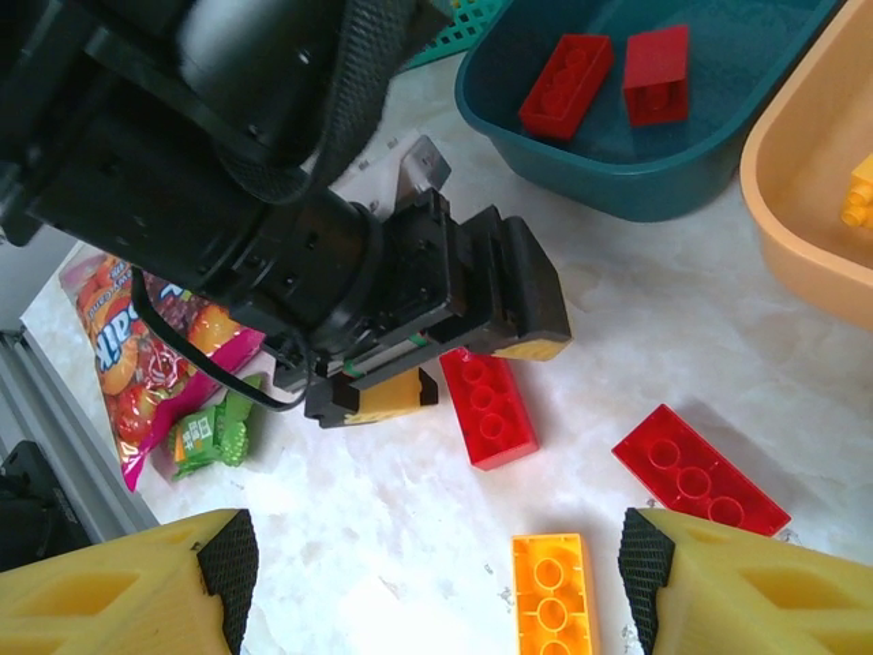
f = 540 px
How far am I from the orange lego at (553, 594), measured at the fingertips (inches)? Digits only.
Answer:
6.5
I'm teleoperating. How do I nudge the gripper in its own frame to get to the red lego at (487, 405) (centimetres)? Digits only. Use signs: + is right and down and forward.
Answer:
[2.6, 8.1, 16.3]
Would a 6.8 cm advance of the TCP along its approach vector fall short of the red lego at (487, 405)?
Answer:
Yes
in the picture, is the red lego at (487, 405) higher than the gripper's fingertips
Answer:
Yes
